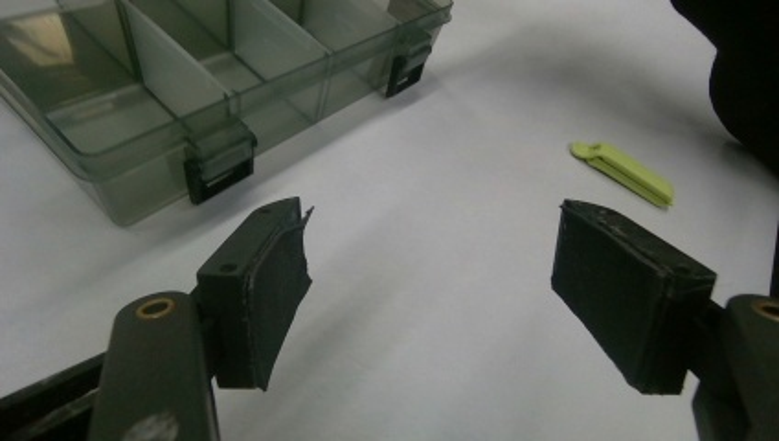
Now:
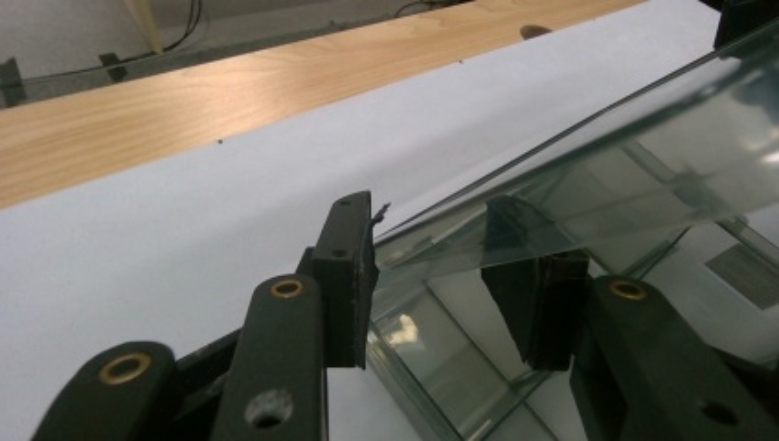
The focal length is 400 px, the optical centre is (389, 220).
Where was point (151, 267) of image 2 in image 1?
out of view
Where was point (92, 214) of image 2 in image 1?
out of view
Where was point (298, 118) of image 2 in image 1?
out of view
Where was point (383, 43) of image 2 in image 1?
out of view
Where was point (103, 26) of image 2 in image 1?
out of view
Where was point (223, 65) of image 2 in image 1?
out of view
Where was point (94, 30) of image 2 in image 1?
out of view
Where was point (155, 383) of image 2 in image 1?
on the gripper
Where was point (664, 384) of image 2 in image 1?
on the gripper
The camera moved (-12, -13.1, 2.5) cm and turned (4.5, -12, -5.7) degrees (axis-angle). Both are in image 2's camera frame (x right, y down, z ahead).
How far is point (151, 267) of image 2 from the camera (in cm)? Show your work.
Same point in image 1: out of view, so can't triangulate
Depth ≈ 18.3 cm
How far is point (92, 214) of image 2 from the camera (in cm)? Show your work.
Same point in image 1: out of view, so can't triangulate
Depth ≈ 19.2 cm
